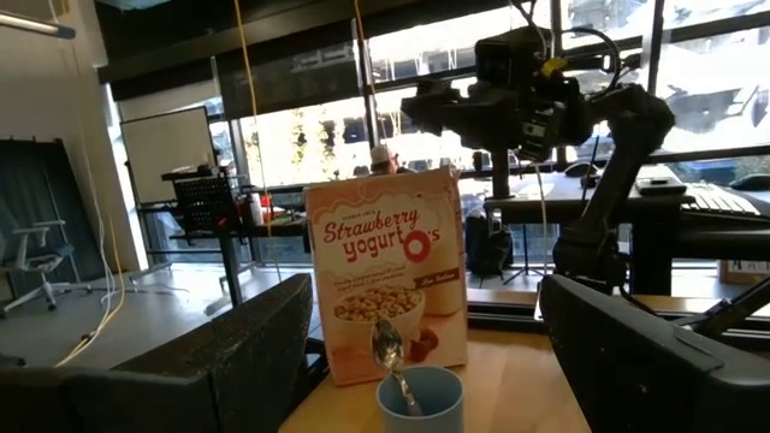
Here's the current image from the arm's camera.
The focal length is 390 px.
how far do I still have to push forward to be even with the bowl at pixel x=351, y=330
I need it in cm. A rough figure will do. That'd be 35 centimeters.
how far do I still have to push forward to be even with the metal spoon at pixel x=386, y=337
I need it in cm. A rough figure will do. That'd be 21 centimeters.
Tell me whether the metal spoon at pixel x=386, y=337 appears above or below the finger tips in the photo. The metal spoon at pixel x=386, y=337 appears below the finger tips in the photo.
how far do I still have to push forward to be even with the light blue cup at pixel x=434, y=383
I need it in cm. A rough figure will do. That'd be 20 centimeters.
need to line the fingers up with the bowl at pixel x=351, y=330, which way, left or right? Left!
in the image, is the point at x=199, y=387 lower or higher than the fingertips In the image, the point at x=199, y=387 appears lower than the fingertips.
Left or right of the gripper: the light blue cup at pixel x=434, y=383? Pretty sure it's right.
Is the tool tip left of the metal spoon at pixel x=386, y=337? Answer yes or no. No.
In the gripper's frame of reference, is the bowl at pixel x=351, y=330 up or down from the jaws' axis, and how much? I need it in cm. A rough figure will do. The gripper's vertical error to the bowl at pixel x=351, y=330, expressed in its own frame, is 26 centimeters down.
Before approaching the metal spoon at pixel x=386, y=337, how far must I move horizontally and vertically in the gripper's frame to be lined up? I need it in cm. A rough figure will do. To line the gripper up with the metal spoon at pixel x=386, y=337 in its own frame, it should move 1 centimeter left and 18 centimeters down.
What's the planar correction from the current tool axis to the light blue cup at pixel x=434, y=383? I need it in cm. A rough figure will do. It's 3 centimeters right and 22 centimeters down in the gripper's frame.
